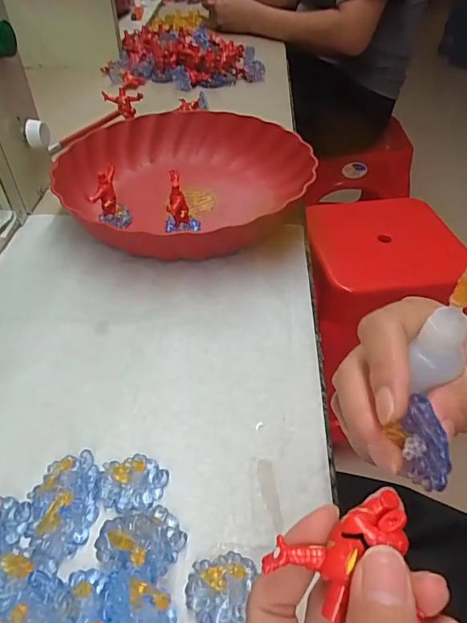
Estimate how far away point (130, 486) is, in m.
0.243
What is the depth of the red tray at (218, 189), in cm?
44.6
